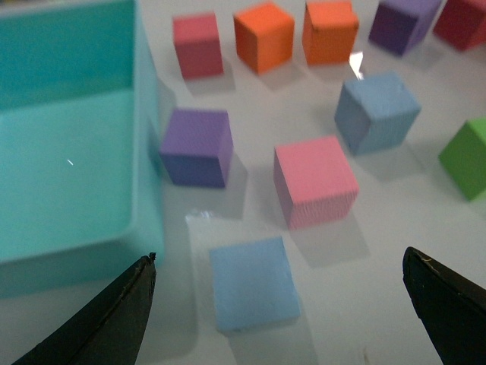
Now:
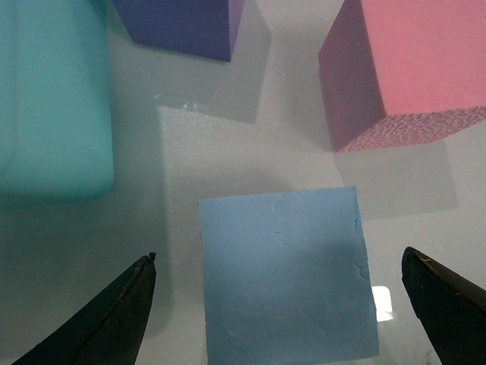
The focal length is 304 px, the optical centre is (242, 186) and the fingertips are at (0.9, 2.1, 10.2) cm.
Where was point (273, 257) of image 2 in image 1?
[244, 271]
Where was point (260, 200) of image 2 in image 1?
[237, 247]
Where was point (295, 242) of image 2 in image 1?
[255, 264]
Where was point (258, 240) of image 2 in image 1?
[237, 265]
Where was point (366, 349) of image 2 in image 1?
[293, 311]
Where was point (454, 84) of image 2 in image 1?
[323, 185]
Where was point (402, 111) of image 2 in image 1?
[300, 200]
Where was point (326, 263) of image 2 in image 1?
[270, 272]
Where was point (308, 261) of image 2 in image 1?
[261, 272]
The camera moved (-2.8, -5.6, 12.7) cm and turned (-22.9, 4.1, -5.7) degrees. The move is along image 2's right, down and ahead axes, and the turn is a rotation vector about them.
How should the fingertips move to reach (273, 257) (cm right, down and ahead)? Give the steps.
Match in image 1: (244, 271)
Lens distortion: small
With the camera's turn undone = (244, 271) rotated by (22.9, -4.1, 5.7) degrees = (220, 146)
Disparity in y = 146 - 257 = -111 px
Pixels from centre = 146 - 186 = -40 px
Depth = (focal length * move down - pixels from centre * move ahead) / disparity = (304 * (-5.6) - (-40) * 12.7) / (-111) = (-1702.4 - (-508)) / (-111) = -1194.4 / (-111) = 10.8 cm
Right of the camera = (x - centre x) * depth / focal length = (273 - 242) * 10.8 / 304 = 1.1 cm
Down from the camera = (y - centre y) * depth / focal length = (257 - 186) * 10.8 / 304 = 2.5 cm
Offset = (right, down, depth) - fingertips = (1.1, 2.5, 10.8) - (0.9, 2.1, 10.2) = (0.2, 0.4, 0.6) cm
Would the fingertips close on that exact spot? yes
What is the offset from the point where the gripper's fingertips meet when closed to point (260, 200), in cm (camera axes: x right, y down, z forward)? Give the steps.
Match in image 1: (237, 247)
Lens distortion: small
With the camera's turn undone = (237, 247) rotated by (22.9, -4.1, 5.7) degrees = (215, 122)
Disparity in y = 122 - 200 = -78 px
Pixels from centre = 122 - 186 = -64 px
Depth = (focal length * move down - pixels from centre * move ahead) / disparity = (304 * (-5.6) - (-64) * 12.7) / (-78) = (-1702.4 - (-812.8)) / (-78) = -889.6 / (-78) = 11.4 cm
Right of the camera = (x - centre x) * depth / focal length = (260 - 242) * 11.4 / 304 = 0.7 cm
Down from the camera = (y - centre y) * depth / focal length = (200 - 186) * 11.4 / 304 = 0.5 cm
Offset = (right, down, depth) - fingertips = (0.7, 0.5, 11.4) - (0.9, 2.1, 10.2) = (-0.2, -1.6, 1.2) cm
Would the fingertips close on that exact spot? no
